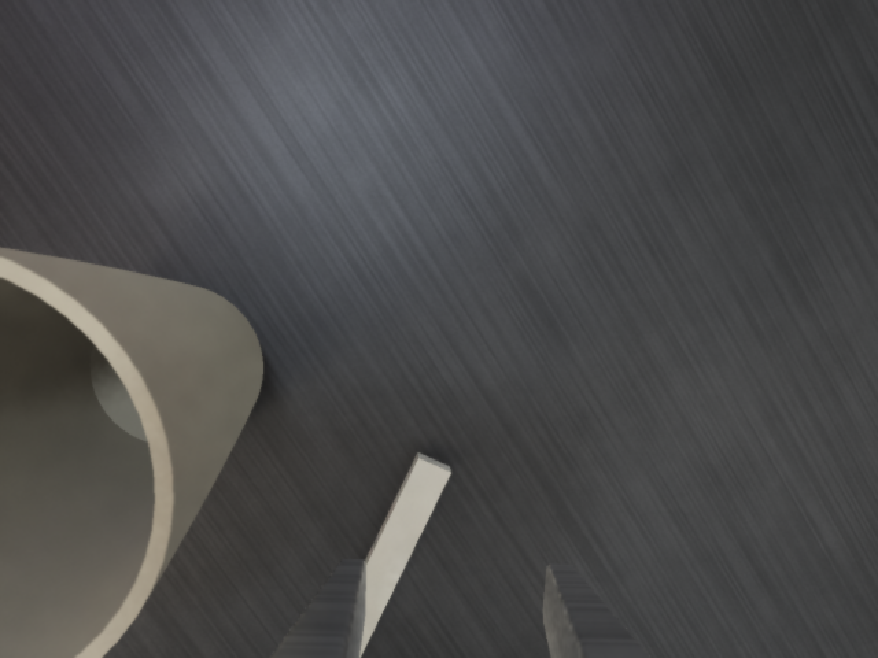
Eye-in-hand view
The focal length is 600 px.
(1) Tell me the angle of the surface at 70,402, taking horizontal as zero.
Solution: ~84°
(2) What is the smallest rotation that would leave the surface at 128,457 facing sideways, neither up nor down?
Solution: ~6°
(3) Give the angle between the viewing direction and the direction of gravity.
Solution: ~7°
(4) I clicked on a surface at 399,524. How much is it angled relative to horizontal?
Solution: ~0°
